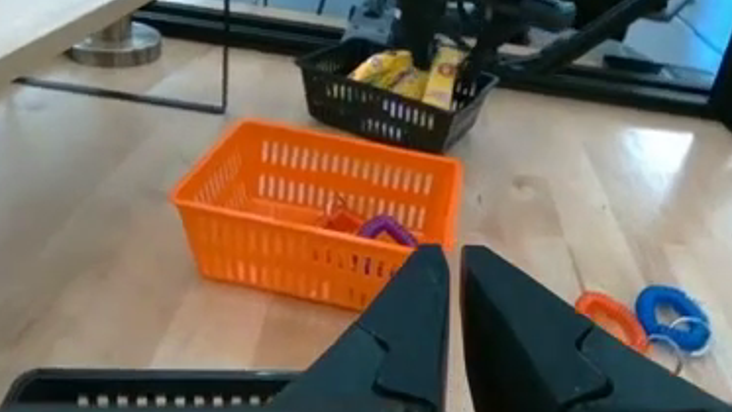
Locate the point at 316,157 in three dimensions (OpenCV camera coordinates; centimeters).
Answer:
(-3.3, -3.3, 43.4)

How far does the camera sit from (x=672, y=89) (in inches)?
28.69

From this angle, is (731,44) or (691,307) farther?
(731,44)

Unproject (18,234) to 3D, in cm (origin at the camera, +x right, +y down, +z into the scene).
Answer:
(-21.1, 1.7, 39.6)

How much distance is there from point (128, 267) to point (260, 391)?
165mm

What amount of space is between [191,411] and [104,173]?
0.47 m

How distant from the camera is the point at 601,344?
70mm

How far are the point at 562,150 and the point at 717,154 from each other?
176mm

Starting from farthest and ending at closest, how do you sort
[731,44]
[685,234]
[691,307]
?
[731,44] > [685,234] > [691,307]

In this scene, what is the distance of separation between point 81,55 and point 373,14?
34.6 cm

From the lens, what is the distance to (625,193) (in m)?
0.53

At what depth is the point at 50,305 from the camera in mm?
350

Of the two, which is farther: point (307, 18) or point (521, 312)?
point (307, 18)

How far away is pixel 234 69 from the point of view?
66.2 cm

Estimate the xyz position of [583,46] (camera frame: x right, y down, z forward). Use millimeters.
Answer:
(249, -183, 704)

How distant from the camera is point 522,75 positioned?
71.5 cm

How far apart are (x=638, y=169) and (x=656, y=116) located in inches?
6.43

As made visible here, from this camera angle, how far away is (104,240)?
40.0 cm

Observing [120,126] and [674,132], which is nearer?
[120,126]

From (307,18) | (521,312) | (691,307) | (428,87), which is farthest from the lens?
(307,18)

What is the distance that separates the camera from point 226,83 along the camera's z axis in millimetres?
573

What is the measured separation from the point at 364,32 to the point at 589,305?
459 mm

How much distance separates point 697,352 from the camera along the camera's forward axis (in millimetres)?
372
